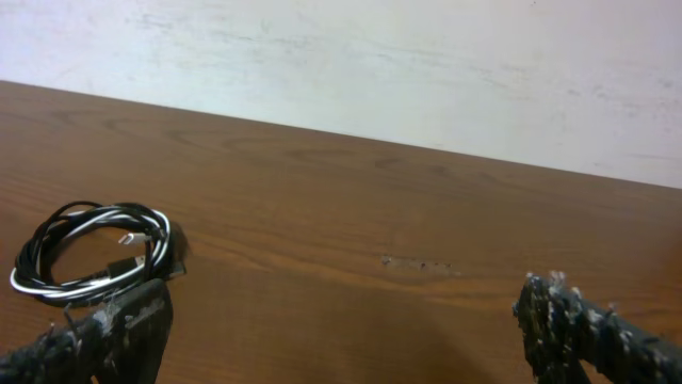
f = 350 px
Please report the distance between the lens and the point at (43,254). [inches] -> Looks like 12 inches.
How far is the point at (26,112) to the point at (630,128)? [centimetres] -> roughly 97 centimetres
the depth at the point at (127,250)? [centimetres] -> The camera is 33 centimetres from the point at (127,250).
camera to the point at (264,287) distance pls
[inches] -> 12 inches or so.
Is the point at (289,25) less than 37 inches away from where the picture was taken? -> Yes.
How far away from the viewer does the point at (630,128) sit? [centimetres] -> About 54 centimetres from the camera.
